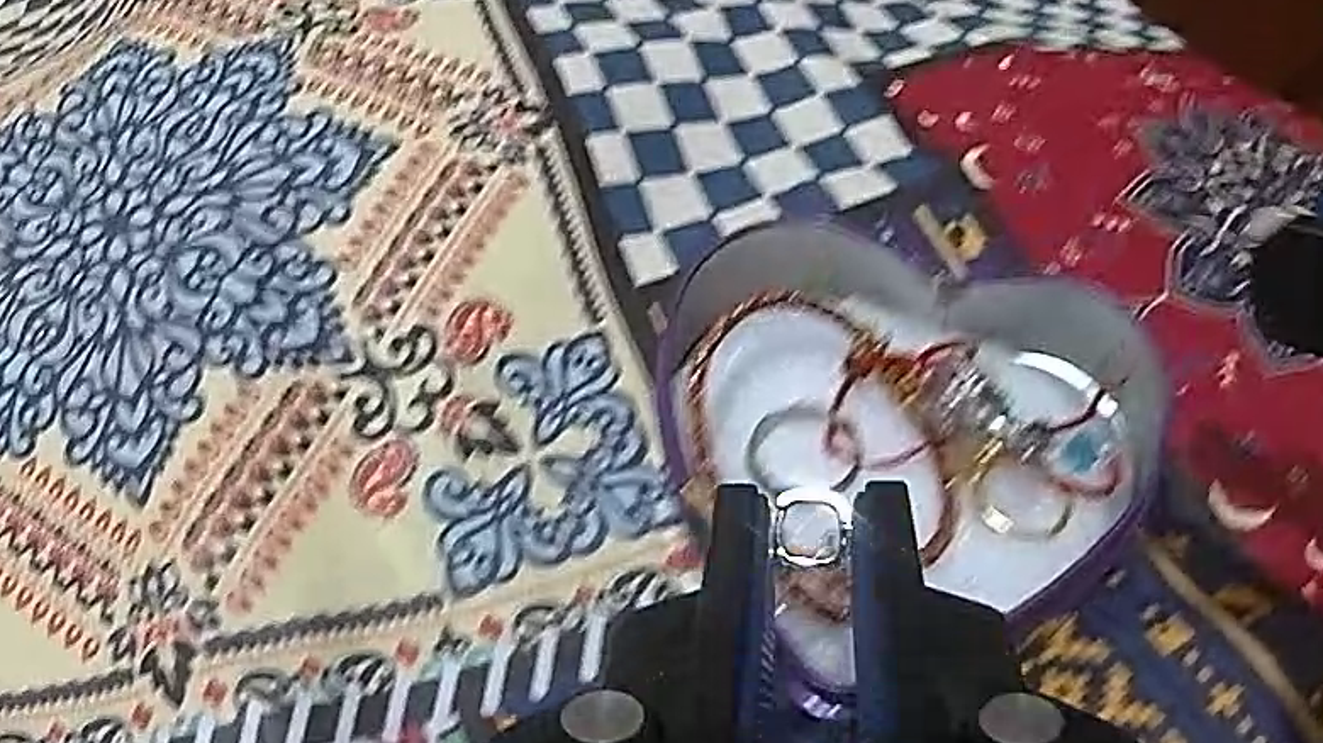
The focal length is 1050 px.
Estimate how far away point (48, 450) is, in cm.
17.8
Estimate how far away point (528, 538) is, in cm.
19.9
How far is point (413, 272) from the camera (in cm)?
22.5
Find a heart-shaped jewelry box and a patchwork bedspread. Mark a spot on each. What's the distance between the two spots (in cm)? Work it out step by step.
Heart-shaped jewelry box: pixel (820, 367), depth ≈ 20.7 cm
Patchwork bedspread: pixel (151, 229), depth ≈ 21.3 cm
Offset in the image plane ≈ 16.2 cm
Depth offset = 21.3 - 20.7 = 0.6 cm
Total distance = √(offset in the image plane² + depth offset²) = √(16.2² + 0.6²) = 16.2 cm
